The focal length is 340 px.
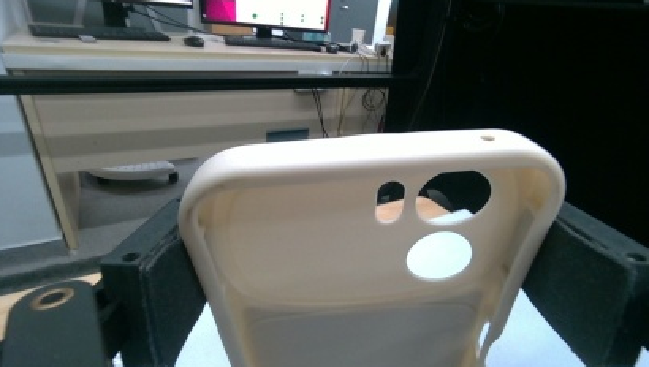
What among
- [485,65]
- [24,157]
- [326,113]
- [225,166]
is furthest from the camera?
[326,113]

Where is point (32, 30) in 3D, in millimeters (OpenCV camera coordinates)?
(-1000, -523, 1177)

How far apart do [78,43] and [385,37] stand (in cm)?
134.9

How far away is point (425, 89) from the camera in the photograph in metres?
1.403

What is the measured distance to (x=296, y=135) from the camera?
1635mm

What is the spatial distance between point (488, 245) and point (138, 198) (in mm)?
1873

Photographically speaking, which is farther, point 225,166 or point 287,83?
point 287,83

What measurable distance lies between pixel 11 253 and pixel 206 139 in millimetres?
794

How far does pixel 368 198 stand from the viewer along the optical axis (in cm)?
7.7

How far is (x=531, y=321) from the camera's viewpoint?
0.401 meters

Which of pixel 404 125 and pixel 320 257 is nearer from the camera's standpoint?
pixel 320 257

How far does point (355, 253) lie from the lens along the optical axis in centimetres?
8.4

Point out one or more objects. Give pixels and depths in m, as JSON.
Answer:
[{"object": "cream phone case", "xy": [371, 257], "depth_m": 0.085}]

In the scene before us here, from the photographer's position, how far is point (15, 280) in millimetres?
1178

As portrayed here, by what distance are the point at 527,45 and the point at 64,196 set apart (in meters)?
1.767

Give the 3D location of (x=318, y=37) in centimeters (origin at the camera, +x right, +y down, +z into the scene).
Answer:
(-2.9, -76.7, 179.5)

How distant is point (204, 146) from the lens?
1.444 metres

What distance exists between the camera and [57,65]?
3.423ft
